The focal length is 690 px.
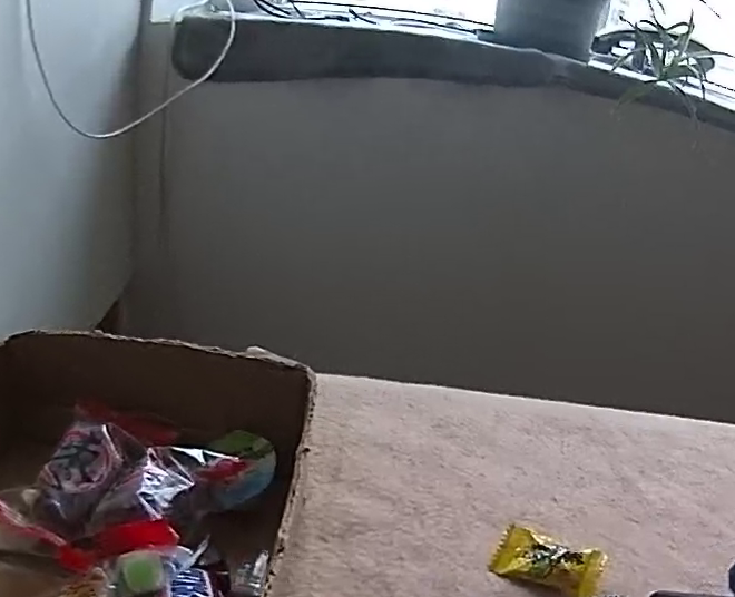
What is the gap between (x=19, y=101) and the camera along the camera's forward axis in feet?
1.575

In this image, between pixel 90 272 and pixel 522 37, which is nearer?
pixel 90 272

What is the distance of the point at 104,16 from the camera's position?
61.3 centimetres

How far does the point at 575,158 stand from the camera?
2.535ft

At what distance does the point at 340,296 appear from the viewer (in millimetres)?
847

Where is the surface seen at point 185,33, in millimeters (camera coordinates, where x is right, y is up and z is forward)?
(-206, 309, 723)

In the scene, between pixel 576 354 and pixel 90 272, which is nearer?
pixel 90 272

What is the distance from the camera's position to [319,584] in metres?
0.262

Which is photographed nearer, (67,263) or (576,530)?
(576,530)

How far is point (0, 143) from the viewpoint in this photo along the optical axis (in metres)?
0.463

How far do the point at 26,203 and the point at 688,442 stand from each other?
53.1 centimetres

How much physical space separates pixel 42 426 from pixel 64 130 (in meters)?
0.356

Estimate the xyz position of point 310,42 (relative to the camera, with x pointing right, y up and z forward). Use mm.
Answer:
(-67, 290, 732)

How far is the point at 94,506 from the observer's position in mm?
251

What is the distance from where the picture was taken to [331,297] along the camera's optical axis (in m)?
0.850

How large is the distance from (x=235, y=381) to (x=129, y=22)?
0.559 m

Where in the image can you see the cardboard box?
[288, 443]

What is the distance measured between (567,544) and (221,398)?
0.576 ft
